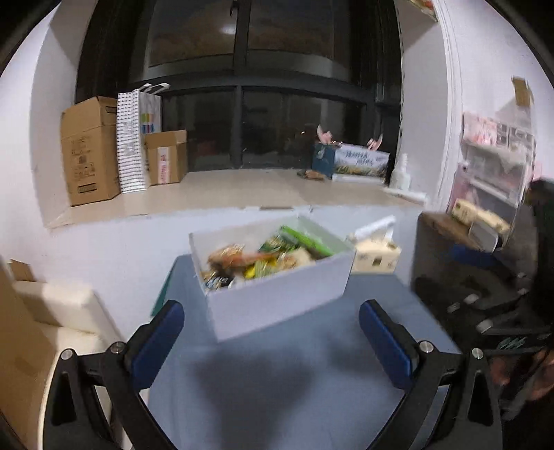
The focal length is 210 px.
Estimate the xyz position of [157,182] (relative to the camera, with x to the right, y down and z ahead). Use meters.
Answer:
(-0.458, -0.228, 0.738)

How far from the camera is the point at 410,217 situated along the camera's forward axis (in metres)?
0.664

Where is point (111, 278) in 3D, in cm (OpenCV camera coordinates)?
(-53.5, 13.0, 54.9)

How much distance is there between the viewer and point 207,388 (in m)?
0.248

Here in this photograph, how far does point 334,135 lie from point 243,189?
673 millimetres

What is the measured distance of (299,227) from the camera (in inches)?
21.80

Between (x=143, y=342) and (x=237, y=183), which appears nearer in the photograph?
(x=143, y=342)

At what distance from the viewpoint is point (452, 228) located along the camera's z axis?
1.778ft

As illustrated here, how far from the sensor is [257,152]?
1004 millimetres

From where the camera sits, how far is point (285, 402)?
23.8 cm

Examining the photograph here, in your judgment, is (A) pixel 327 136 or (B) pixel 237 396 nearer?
(B) pixel 237 396

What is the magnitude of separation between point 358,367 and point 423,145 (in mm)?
860

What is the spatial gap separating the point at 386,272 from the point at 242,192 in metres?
0.482

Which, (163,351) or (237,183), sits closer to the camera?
(163,351)

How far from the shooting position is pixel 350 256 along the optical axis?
387 millimetres

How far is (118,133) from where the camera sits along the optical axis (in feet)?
1.800

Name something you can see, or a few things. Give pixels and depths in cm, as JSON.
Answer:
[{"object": "blue-grey table", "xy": [277, 381], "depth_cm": 27.1}]

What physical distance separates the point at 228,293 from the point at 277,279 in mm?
77
